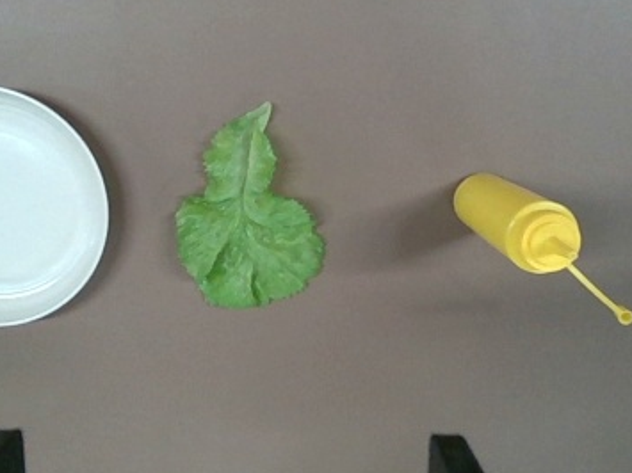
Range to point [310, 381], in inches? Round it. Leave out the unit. 24
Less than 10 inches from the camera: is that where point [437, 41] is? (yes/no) no
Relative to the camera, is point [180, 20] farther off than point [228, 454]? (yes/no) no
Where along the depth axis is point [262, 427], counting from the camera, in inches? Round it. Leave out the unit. 25
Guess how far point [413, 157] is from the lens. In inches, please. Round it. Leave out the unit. 22
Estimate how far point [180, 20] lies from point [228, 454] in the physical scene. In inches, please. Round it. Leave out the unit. 15
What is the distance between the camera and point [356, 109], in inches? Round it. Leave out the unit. 22
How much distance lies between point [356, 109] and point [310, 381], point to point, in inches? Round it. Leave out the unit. 9
